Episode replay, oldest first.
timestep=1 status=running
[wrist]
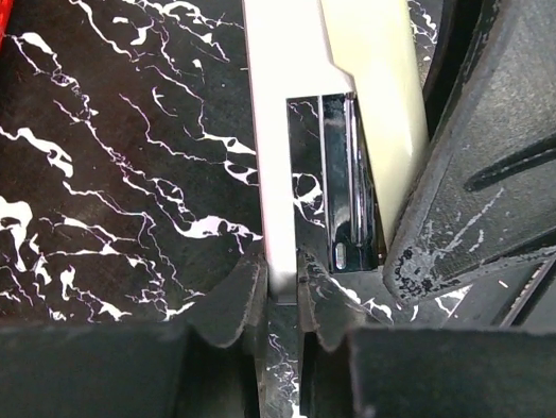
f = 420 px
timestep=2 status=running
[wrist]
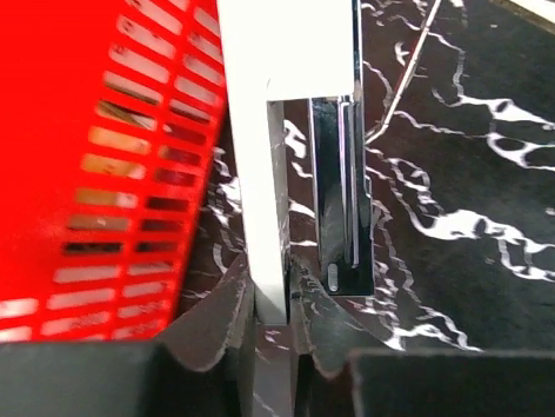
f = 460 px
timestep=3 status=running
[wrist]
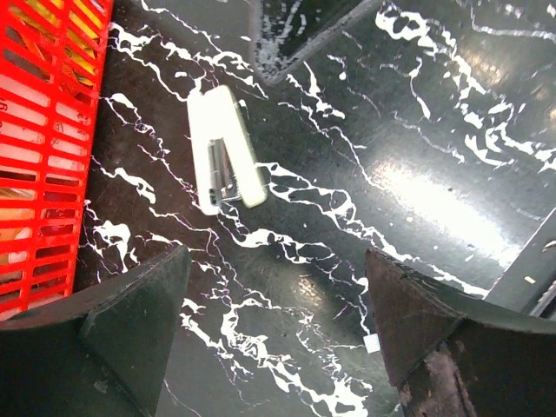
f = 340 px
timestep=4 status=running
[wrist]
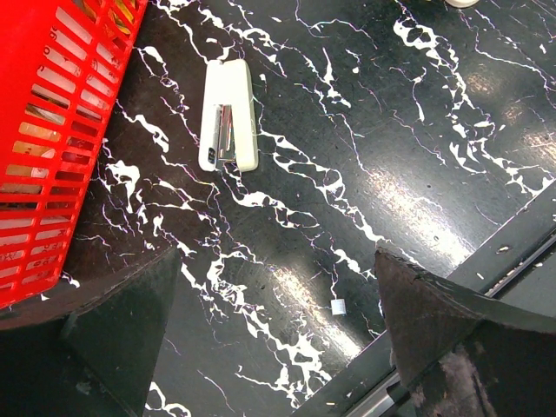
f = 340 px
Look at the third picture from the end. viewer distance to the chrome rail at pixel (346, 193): 11.6 centimeters
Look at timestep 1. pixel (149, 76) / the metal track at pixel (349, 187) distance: 24.3 centimeters
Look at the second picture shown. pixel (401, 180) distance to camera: 25.5 centimeters
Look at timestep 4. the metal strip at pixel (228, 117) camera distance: 31.4 centimeters
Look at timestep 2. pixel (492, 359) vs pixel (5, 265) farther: Pixel (5, 265)
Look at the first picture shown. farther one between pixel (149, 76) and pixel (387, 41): Pixel (149, 76)
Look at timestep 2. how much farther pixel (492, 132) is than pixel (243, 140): 12.6 centimeters
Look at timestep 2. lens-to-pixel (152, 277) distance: 30.1 centimeters
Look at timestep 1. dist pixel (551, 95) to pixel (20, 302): 33.0 centimeters
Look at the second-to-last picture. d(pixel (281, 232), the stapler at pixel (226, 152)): 8.2 centimeters
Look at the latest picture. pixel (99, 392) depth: 8.5 centimeters
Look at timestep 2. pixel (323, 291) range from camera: 11.1 centimeters
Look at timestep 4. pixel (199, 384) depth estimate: 33.6 centimeters
